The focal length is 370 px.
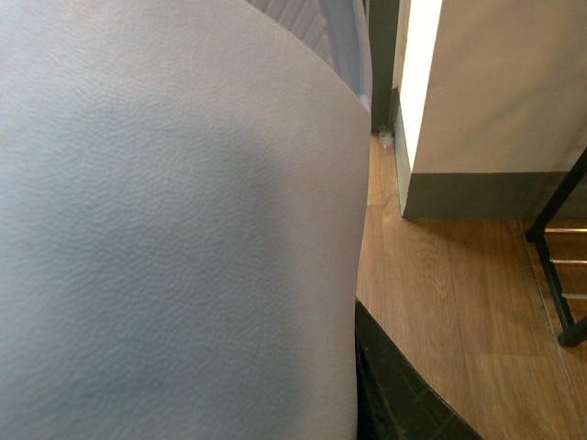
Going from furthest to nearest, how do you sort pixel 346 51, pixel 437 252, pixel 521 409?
pixel 437 252 → pixel 521 409 → pixel 346 51

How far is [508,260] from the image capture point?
0.621 m

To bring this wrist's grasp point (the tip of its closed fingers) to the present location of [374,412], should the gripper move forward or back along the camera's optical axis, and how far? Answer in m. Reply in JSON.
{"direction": "back", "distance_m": 0.040}

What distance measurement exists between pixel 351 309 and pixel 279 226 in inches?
1.05

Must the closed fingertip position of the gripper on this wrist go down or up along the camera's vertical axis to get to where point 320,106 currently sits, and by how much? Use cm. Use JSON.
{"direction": "up", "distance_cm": 4.4}

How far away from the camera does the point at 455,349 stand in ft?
1.791

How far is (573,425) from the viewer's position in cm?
47.8

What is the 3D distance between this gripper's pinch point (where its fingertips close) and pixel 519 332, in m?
0.578

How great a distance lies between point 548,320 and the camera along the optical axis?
557 mm

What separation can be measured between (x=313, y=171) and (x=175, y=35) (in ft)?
0.108

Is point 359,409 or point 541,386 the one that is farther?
point 541,386

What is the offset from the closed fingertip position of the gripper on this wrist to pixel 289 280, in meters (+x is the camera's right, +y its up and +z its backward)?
(-0.010, 0.011, 0.037)

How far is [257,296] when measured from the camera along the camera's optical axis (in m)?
0.061

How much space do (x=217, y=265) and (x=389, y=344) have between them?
1.55 inches

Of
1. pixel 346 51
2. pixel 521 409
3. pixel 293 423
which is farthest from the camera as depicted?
pixel 521 409

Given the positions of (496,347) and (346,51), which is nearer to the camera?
(346,51)

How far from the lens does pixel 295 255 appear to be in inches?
2.59

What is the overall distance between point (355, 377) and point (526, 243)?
69.6 cm

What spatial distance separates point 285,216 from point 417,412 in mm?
40

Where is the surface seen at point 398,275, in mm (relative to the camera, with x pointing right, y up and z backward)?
(179, -85, -621)

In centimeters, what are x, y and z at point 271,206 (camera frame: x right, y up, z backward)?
(-0.4, 0.3, -6.3)

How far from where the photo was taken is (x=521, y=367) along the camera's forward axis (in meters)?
0.525

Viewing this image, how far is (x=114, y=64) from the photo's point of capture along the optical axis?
0.191ft

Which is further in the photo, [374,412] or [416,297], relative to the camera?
[416,297]

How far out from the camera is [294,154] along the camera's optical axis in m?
0.066

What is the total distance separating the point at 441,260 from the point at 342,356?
611mm

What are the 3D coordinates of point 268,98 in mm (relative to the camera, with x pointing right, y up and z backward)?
(-4, 22, -64)
